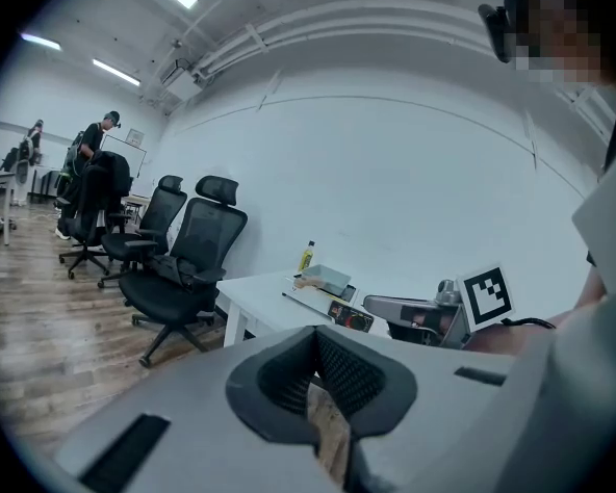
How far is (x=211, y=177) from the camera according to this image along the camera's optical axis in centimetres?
106.0

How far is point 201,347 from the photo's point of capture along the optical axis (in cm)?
85.3

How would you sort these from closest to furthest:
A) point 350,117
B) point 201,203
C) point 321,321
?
point 321,321 < point 350,117 < point 201,203

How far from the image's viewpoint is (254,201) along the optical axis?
1.29 metres

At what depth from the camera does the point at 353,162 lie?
0.97 m

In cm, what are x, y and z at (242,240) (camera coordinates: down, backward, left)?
(-5.1, -131.6, 56.7)

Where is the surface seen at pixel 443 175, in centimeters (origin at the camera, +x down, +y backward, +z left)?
(-44.0, -72.9, -82.3)

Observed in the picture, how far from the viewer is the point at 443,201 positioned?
0.73 metres

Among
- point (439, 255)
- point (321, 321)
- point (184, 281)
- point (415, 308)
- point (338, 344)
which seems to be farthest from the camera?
point (184, 281)

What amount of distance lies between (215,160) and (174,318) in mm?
1801

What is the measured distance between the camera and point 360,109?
0.96 meters

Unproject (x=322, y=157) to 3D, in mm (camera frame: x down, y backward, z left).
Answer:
(-656, -1066, -101)

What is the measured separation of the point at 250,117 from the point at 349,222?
171.2 centimetres

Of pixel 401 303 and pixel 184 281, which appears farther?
pixel 184 281

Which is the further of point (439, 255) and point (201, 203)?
point (201, 203)

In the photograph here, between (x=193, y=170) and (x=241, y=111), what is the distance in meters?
1.07

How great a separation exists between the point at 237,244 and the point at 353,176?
109.5 centimetres

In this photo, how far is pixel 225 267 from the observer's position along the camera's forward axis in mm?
1395

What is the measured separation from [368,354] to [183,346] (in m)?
1.40

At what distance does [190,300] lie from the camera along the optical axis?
0.76 metres

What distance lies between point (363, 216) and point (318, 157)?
22.33 inches

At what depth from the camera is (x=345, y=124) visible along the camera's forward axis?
3.303 ft

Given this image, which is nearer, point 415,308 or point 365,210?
point 415,308
